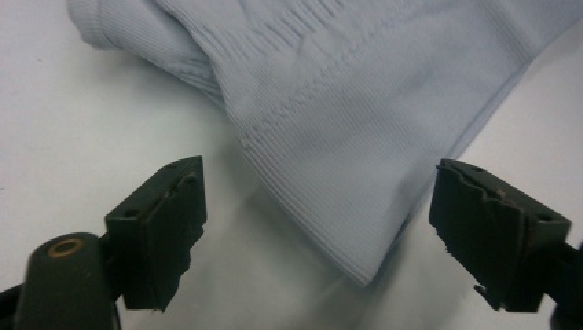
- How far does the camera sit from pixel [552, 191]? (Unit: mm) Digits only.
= 121
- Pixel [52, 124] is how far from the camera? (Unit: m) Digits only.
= 0.132
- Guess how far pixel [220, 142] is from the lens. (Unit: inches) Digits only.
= 5.1
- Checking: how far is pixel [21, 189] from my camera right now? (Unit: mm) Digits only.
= 121
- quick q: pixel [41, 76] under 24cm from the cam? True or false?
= true
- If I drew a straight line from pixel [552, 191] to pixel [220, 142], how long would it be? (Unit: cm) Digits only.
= 13.9
